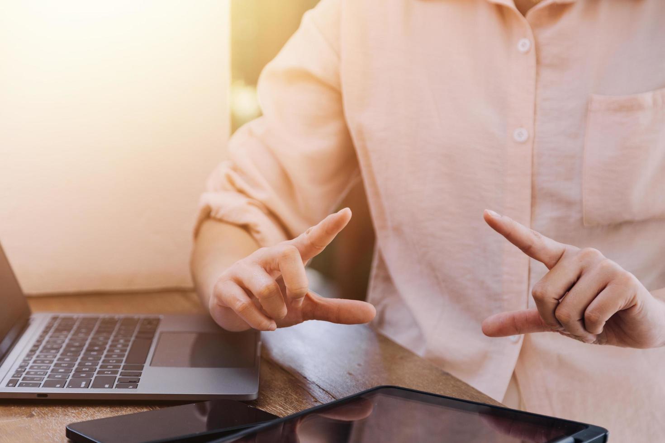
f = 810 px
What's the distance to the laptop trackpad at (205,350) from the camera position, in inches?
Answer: 27.5
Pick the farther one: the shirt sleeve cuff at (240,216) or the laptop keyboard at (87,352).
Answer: shirt sleeve cuff
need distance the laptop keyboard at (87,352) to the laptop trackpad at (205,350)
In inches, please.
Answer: 3.8
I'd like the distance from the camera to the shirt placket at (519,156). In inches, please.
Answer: 30.8
